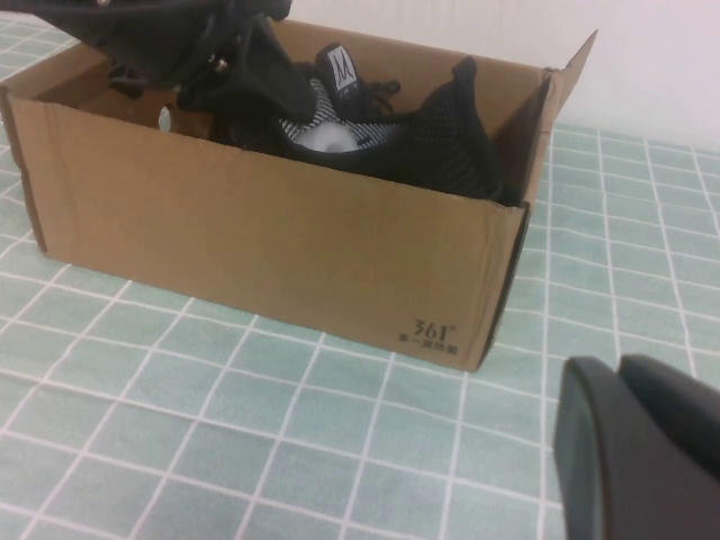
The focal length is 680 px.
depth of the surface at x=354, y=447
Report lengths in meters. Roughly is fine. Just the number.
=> 0.36
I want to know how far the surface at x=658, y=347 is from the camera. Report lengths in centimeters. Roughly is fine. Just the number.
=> 44
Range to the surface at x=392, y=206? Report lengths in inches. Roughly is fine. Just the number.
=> 14
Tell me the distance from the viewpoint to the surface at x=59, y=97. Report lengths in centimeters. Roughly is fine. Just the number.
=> 42
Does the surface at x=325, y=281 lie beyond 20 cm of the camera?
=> yes
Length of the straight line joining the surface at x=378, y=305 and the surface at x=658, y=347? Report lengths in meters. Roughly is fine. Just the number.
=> 0.19
